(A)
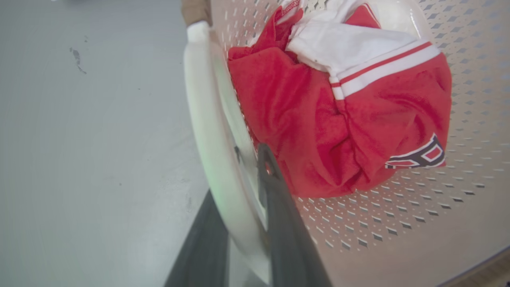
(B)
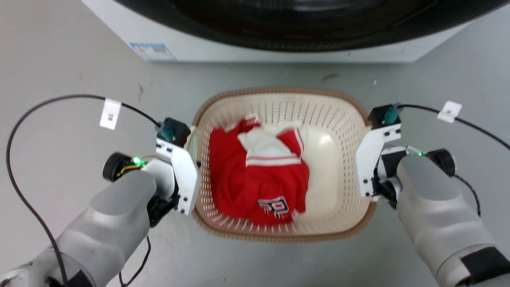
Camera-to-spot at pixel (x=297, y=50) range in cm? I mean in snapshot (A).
The camera depth at the spot at pixel (x=297, y=50) is 19.6 cm.
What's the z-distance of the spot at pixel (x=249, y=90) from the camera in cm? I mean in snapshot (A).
Measured from the camera, the spot at pixel (x=249, y=90) is 18.8 cm away.
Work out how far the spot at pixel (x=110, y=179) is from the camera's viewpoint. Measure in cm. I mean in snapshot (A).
The camera depth at the spot at pixel (x=110, y=179) is 26.9 cm.
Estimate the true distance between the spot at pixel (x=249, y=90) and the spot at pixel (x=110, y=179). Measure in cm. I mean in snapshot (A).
Measured point to point, the spot at pixel (x=249, y=90) and the spot at pixel (x=110, y=179) are 23.6 cm apart.
